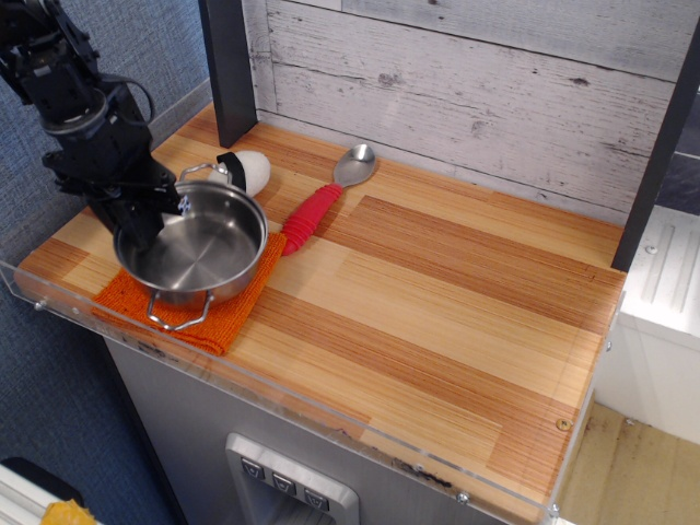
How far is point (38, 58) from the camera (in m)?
0.363
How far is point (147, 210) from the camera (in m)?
0.436
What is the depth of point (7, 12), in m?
0.302
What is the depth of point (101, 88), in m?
0.401
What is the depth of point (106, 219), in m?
0.444
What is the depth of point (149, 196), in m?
0.423
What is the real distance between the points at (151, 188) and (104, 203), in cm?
3.5
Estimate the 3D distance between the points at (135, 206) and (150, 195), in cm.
1.2
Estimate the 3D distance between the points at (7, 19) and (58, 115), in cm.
7.4
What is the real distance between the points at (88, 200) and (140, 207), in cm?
3.6
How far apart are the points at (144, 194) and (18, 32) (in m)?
0.124
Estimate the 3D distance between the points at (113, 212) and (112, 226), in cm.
1.1
